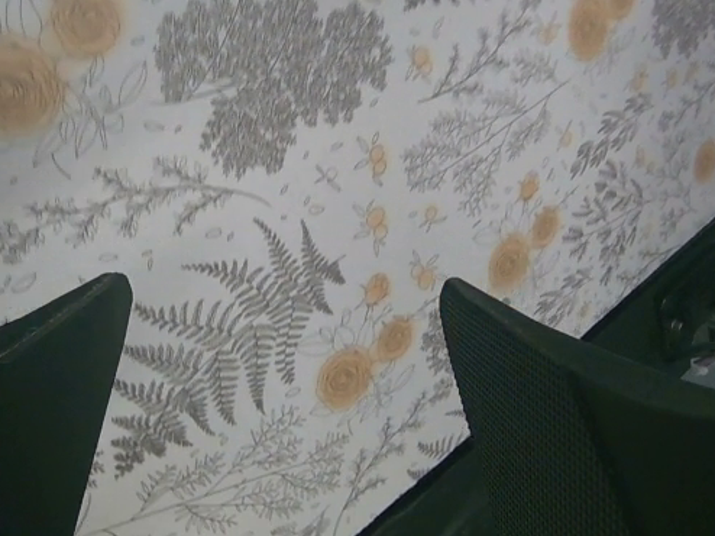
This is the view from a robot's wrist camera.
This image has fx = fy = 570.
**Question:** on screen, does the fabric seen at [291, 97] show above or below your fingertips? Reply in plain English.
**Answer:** In the shot, the fabric seen at [291, 97] is above the fingertips.

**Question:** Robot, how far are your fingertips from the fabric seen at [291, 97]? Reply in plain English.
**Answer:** The gap is 15.7 centimeters.

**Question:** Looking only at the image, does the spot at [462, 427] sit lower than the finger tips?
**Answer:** Yes.

